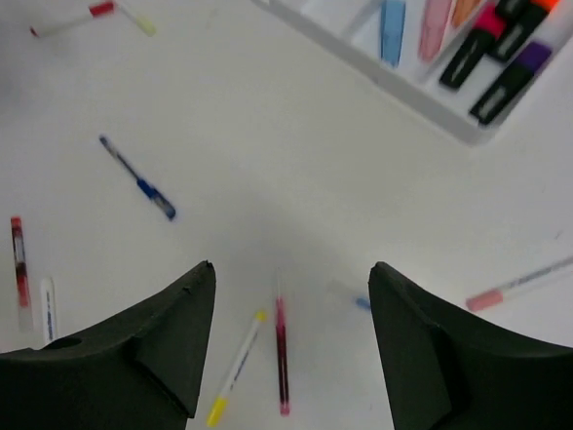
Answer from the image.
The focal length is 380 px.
The z-distance from the camera to the spot at pixel [568, 308] is 34.6 cm.
From where the picture was taken, the spot at pixel [316, 157] is about 42.6 cm away.
The spot at pixel [330, 108] appears at a camera distance of 43.4 cm.
The spot at pixel [557, 124] lies at roughly 38.2 cm from the camera.
Seen from the camera, the spot at pixel [423, 97] lies at a depth of 38.3 cm.
The distance between the lens and the spot at pixel [166, 382] is 9.3 cm.
